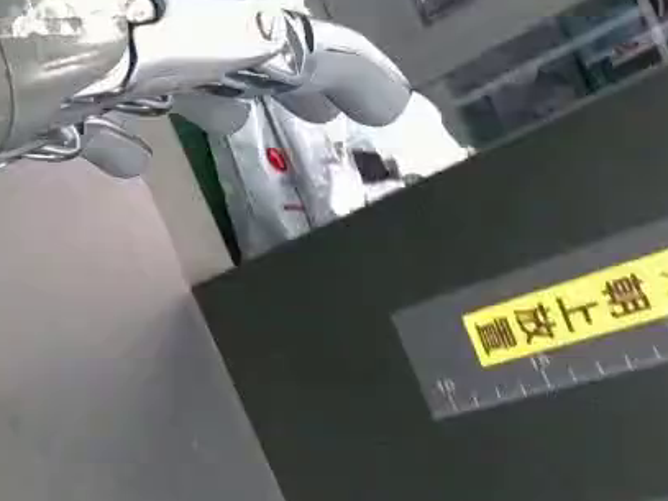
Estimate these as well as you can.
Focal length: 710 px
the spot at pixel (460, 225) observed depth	27.8 cm.
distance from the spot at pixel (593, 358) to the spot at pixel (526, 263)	4.2 cm.
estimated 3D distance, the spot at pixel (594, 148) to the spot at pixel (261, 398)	17.5 cm.
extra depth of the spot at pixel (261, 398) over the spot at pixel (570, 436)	5.5 cm.
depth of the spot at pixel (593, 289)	26.1 cm.
